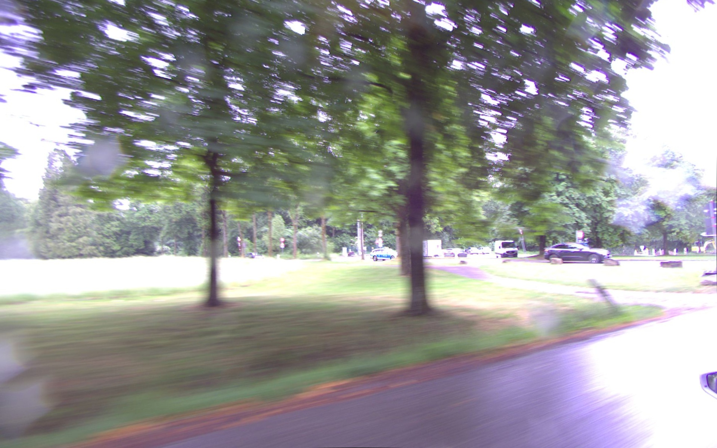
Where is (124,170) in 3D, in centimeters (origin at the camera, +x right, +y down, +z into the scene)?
(-716, -165, 1110)

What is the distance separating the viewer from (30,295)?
43.9 ft

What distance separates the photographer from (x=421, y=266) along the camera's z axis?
8.09 m

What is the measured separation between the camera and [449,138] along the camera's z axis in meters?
6.85

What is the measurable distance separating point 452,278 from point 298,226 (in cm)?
6464

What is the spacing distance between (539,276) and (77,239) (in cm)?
9216

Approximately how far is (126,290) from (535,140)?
1550cm

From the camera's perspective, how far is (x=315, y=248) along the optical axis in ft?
226

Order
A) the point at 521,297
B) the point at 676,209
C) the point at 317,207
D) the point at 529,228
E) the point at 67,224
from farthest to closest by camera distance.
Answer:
1. the point at 67,224
2. the point at 676,209
3. the point at 317,207
4. the point at 521,297
5. the point at 529,228

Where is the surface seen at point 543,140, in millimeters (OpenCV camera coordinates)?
(4310, -1957, 8675)

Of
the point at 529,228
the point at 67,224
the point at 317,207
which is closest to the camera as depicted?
the point at 529,228

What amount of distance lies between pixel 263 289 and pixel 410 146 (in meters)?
10.6

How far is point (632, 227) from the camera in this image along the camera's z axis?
38592 mm

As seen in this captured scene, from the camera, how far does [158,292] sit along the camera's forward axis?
49.5ft

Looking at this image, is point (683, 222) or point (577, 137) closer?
point (577, 137)

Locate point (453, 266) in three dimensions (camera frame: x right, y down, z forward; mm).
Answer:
(6675, 2793, 26692)

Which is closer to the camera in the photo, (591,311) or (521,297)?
(591,311)

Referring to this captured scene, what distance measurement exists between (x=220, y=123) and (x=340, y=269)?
72.3ft

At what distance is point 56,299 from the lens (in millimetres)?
13122

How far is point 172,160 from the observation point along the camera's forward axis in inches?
551

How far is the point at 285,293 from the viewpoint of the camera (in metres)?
13.5

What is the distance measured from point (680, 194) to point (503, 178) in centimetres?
4201

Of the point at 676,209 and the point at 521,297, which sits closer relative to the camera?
the point at 521,297
